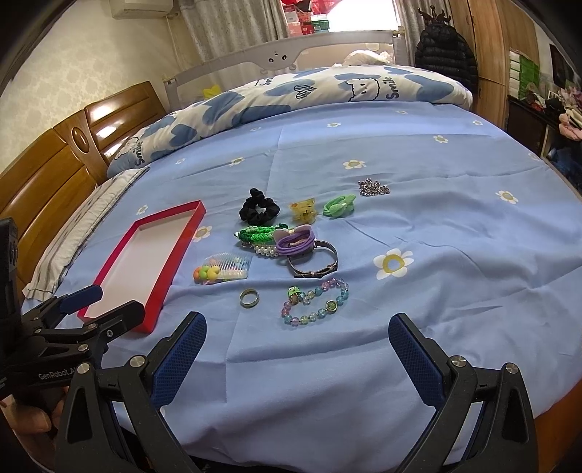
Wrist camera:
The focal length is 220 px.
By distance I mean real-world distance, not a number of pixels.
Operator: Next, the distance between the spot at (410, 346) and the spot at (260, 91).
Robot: About 110 centimetres, straight-line.
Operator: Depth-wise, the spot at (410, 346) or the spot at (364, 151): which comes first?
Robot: The nearer one is the spot at (410, 346).
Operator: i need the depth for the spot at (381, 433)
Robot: The spot at (381, 433) sits about 13 centimetres away.
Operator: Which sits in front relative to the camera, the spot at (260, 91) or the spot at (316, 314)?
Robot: The spot at (316, 314), it seems.
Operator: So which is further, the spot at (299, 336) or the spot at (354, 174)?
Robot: Looks like the spot at (354, 174).
